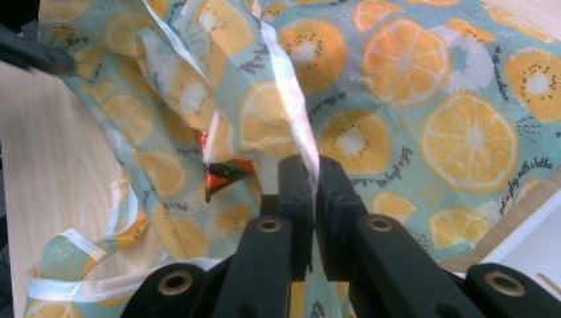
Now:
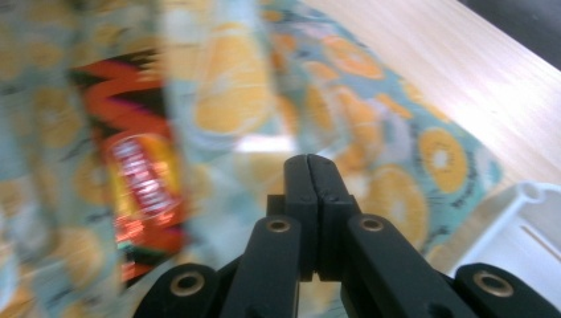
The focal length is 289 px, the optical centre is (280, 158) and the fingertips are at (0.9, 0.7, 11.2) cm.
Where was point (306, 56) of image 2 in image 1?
out of view
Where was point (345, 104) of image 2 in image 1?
[409, 35]
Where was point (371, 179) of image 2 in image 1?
[439, 108]
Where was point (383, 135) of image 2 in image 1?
[454, 62]
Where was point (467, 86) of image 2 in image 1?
out of view
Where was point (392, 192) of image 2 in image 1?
[467, 121]
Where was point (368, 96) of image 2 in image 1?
[436, 23]
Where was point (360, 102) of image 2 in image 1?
[426, 31]
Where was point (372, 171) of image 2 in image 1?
[440, 100]
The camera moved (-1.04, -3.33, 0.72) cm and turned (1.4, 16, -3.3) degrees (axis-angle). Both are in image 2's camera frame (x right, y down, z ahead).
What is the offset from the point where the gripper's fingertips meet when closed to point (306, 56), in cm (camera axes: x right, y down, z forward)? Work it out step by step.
Same point in image 1: out of view, so can't triangulate
Estimated depth ≈ 20.3 cm
Right of the camera = (x - centre x) · depth / focal length = (306 - 280) · 20.3 / 289 = 1.8 cm
Down from the camera = (y - centre y) · depth / focal length = (56 - 158) · 20.3 / 289 = -7.2 cm
Offset = (right, down, depth) - fingertips = (1.8, -7.2, 20.3) - (0.9, 0.7, 11.2) = (0.9, -7.9, 9.1) cm
Would the fingertips close on that exact spot? no
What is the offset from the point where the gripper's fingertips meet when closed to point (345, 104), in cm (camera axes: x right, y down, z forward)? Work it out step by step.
Same point in image 1: (409, 35)
Lens distortion: small
Without the rotation = (409, 35) rotated by (-1.4, -16, 3.3) degrees = (326, 57)
Disparity in y = 57 - 104 = -47 px
Pixels from centre = 57 - 158 = -101 px
Depth = (focal length · move down - pixels from centre · move ahead) / disparity = (289 · (-3.33) - (-101) · 0.72) / (-47) = (-962.37 - (-72.72)) / (-47) = -889.65 / (-47) = 18.9 cm
Right of the camera = (x - centre x) · depth / focal length = (345 - 280) · 18.9 / 289 = 4.3 cm
Down from the camera = (y - centre y) · depth / focal length = (104 - 158) · 18.9 / 289 = -3.5 cm
Offset = (right, down, depth) - fingertips = (4.3, -3.5, 18.9) - (0.9, 0.7, 11.2) = (3.4, -4.2, 7.7) cm
Would the fingertips close on that exact spot? no
